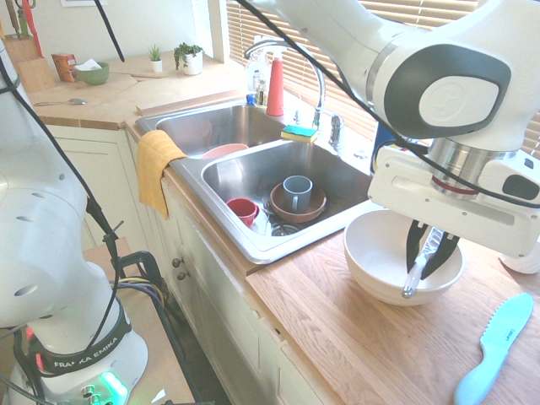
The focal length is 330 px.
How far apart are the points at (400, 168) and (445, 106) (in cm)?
13.7
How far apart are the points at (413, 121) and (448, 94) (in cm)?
3.4
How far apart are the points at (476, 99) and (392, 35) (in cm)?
10.3
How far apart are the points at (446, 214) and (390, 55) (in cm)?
21.2
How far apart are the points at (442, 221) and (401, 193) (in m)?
0.060
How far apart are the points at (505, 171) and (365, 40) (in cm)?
19.9
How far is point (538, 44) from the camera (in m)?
0.282
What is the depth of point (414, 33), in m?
0.308
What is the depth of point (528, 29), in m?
0.279
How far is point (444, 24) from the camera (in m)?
0.303
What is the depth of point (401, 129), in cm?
31.4
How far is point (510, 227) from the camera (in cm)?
37.2
